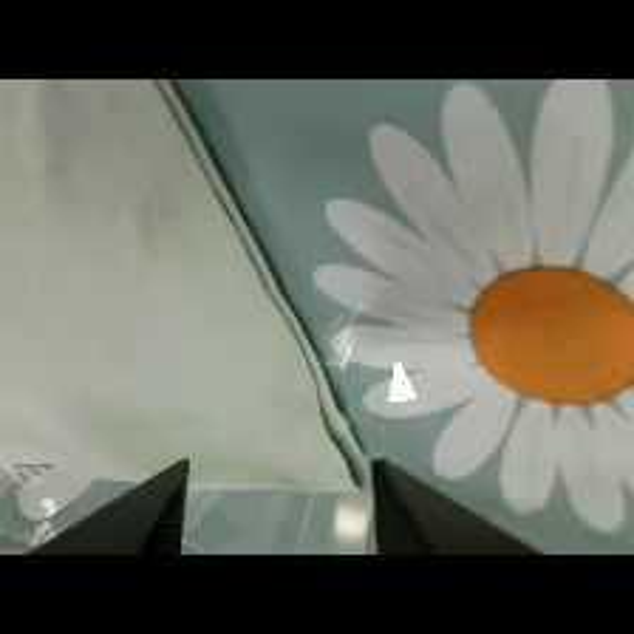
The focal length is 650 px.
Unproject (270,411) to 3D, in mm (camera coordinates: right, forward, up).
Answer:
(-2, 229, -21)

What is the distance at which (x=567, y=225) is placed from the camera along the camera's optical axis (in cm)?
14.4

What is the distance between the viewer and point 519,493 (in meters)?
0.205

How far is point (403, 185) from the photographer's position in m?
0.157

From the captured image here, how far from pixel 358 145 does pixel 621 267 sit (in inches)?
2.58

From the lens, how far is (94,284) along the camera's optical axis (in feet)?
0.769

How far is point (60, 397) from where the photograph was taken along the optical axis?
0.985 feet

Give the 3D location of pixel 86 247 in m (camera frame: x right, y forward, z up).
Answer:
(-0.065, 0.225, 0.036)

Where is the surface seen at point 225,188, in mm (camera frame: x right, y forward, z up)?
(-14, 182, 46)

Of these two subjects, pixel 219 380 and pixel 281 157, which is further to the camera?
pixel 219 380

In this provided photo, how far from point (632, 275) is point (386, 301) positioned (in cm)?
6.1

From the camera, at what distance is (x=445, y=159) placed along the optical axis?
148mm

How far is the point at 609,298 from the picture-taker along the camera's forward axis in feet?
0.490

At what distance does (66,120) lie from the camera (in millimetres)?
194

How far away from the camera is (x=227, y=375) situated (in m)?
0.228

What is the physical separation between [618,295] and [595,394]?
0.031 meters

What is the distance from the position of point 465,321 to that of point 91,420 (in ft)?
0.623

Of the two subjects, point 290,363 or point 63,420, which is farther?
point 63,420

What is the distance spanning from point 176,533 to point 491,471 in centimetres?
9.9

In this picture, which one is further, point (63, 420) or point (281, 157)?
point (63, 420)

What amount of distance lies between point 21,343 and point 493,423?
0.202 m
